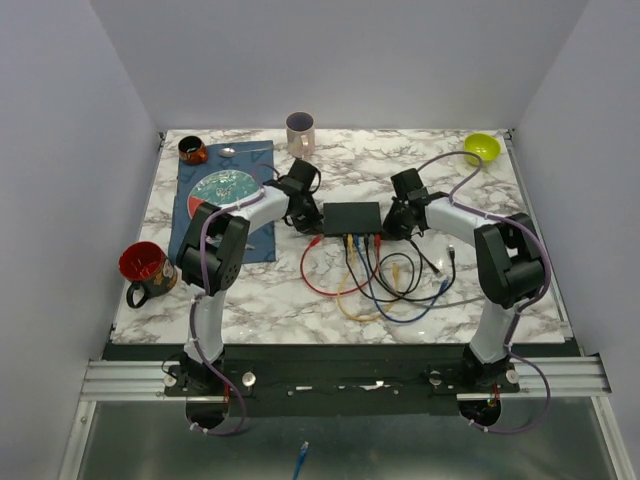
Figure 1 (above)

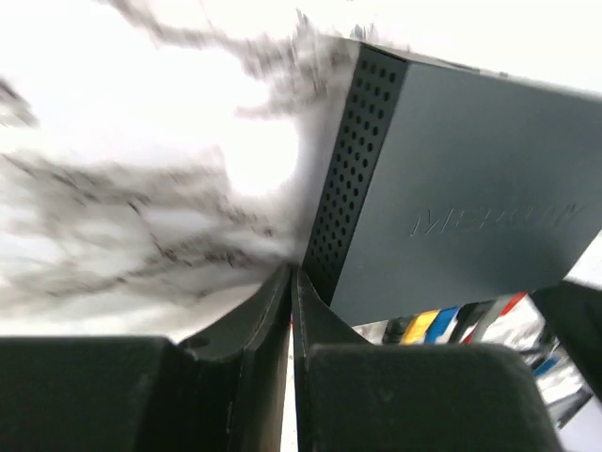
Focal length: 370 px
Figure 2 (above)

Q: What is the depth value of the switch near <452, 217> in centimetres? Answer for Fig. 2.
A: 13.3
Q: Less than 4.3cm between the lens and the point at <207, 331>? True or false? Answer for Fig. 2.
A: false
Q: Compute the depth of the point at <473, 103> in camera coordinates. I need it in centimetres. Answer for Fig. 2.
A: 10.8
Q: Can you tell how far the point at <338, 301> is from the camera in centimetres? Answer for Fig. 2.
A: 13.4
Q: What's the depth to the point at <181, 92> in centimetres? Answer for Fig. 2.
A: 9.8
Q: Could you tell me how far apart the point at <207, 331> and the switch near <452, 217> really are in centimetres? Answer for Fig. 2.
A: 9.5
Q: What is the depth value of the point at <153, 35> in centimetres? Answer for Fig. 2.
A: 8.8
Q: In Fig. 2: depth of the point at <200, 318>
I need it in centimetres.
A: 14.9
